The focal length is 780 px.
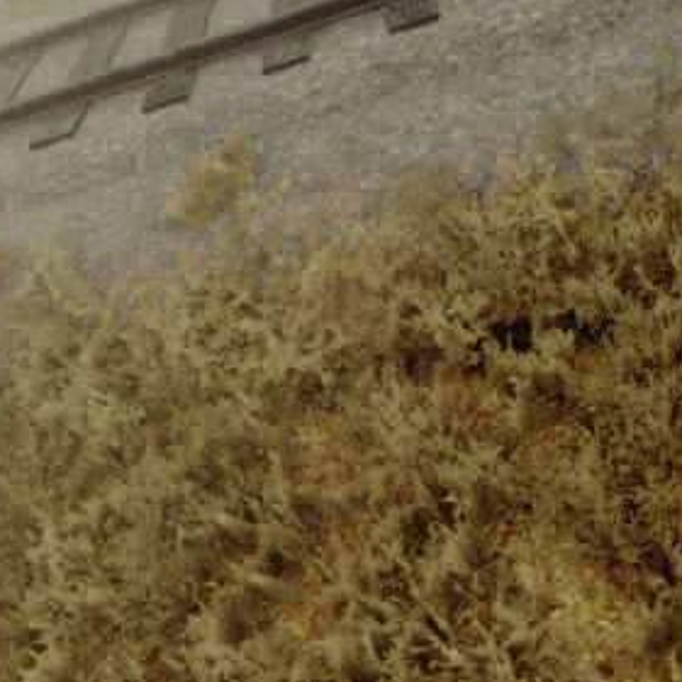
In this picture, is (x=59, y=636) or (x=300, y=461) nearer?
(x=59, y=636)

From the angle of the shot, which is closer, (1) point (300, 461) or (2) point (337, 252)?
(1) point (300, 461)

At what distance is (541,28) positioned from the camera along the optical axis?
4832 mm

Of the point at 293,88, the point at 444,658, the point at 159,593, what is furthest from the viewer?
the point at 293,88

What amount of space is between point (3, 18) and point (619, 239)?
9.94 meters

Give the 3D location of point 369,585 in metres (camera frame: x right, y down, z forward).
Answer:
(0.12, 0.92, 3.35)

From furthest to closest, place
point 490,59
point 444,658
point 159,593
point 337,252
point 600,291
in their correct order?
point 490,59 → point 337,252 → point 600,291 → point 159,593 → point 444,658

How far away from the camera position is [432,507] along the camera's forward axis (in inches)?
141

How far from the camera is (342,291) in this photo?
456cm

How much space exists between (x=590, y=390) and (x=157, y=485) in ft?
7.33

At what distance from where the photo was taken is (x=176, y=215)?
4.71m

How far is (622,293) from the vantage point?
4089mm

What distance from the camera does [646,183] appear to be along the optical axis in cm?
409

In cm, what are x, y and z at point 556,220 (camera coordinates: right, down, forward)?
(105, -60, 373)

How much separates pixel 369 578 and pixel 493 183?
2.18 metres

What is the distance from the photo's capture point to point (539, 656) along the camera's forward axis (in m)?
2.95

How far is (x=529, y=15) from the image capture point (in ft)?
16.0

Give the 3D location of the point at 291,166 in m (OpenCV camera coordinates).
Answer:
(-0.32, -1.14, 4.92)

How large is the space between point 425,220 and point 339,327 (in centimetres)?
79

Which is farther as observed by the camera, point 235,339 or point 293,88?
point 293,88

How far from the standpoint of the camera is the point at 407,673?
3066mm

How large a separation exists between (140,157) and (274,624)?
11.0ft

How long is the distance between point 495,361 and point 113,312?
2.43m
